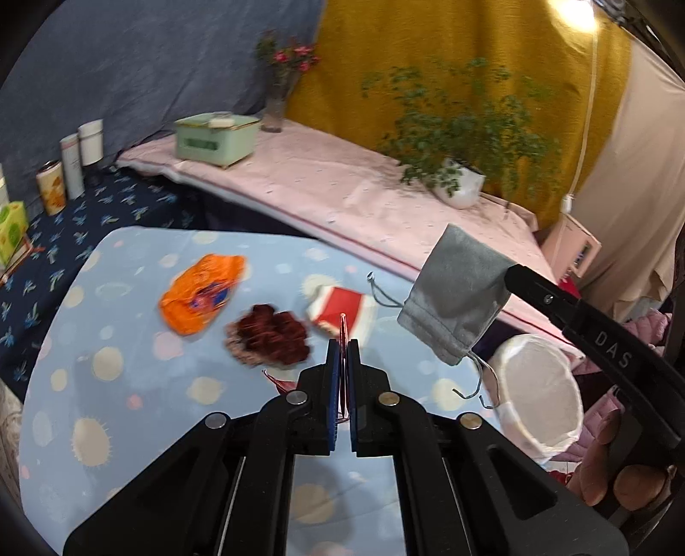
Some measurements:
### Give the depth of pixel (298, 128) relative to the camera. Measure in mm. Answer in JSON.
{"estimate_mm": 1020}

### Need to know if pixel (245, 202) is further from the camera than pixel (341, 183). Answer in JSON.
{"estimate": false}

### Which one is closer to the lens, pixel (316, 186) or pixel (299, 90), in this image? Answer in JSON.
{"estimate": "pixel (316, 186)"}

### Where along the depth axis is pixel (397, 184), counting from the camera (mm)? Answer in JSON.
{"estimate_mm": 758}

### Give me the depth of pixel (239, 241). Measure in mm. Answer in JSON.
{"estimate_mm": 441}

